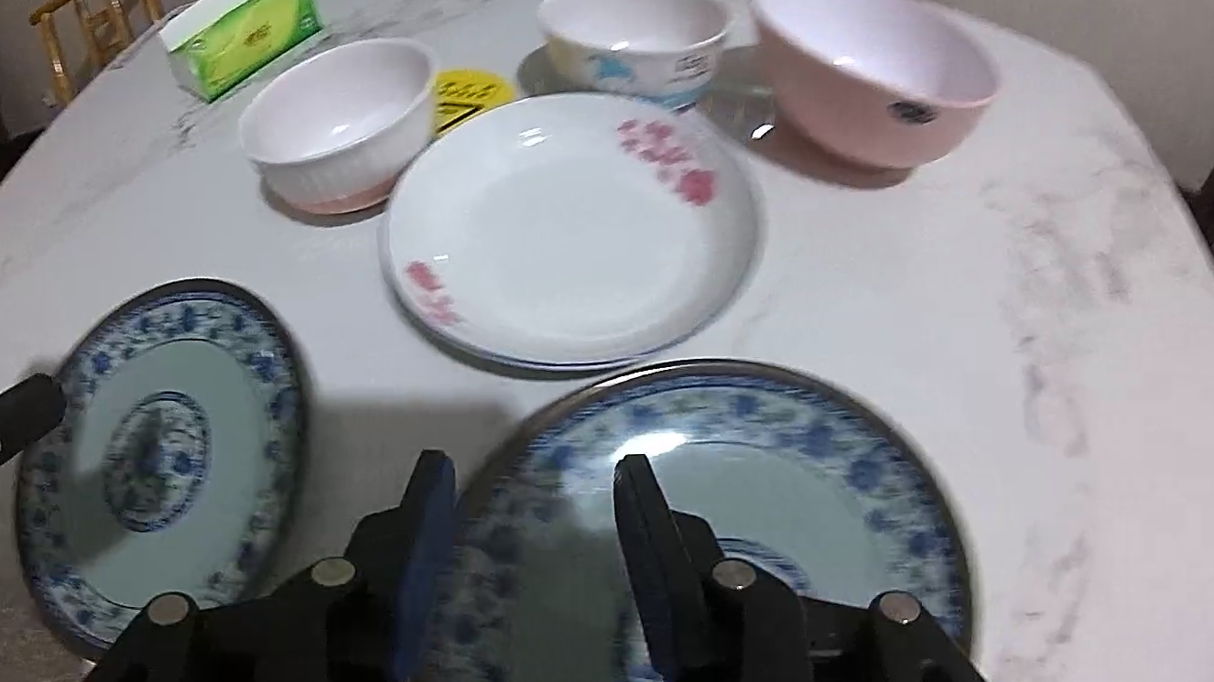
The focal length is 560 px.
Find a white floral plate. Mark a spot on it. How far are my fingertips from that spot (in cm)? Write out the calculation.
Where the fingertips would meet: pixel (536, 472), depth ≈ 12.9 cm
White floral plate: pixel (569, 231), depth ≈ 27.6 cm
Ahead = object depth - fingertip depth = 27.6 - 12.9 = 14.7 cm
Right of the fingertips ≈ 1.7 cm
Down from the fingertips ≈ -7.9 cm
Straight-line distance = √(ahead² + right² + down²) = √(14.7² + 1.7² + (-7.9)²) = 16.8 cm
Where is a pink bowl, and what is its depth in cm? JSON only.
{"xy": [873, 111], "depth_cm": 21.3}
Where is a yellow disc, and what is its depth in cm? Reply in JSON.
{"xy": [461, 90], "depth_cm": 36.3}
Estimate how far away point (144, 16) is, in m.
1.102
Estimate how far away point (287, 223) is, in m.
0.306
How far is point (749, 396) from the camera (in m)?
0.197
